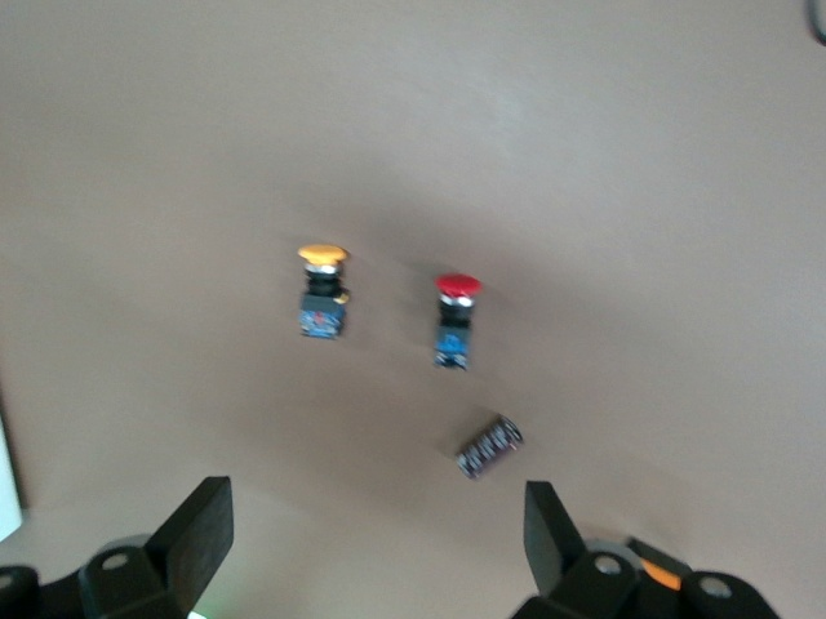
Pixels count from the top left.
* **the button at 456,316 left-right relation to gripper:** right
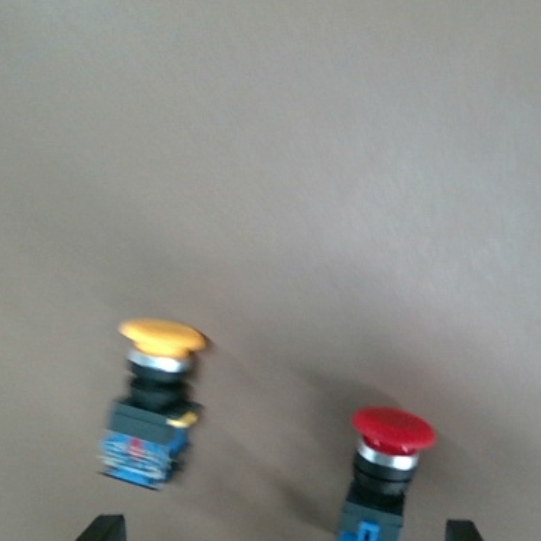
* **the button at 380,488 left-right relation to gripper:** right
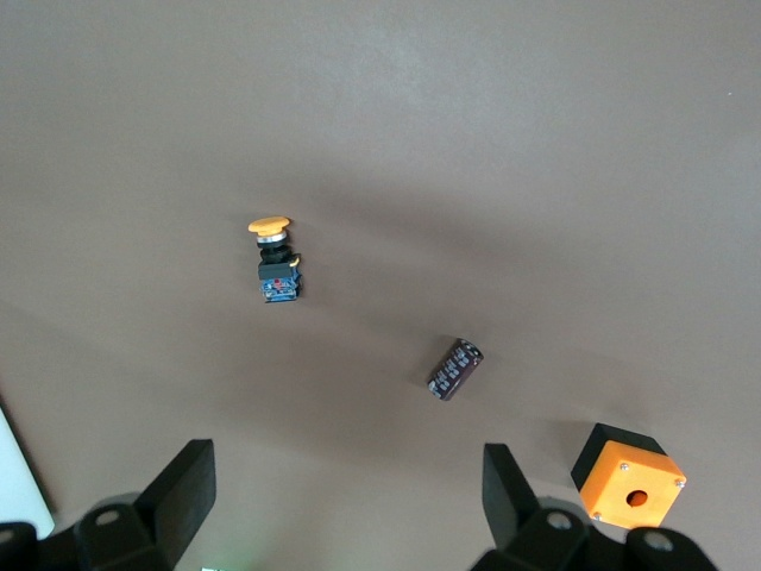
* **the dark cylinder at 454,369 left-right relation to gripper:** right
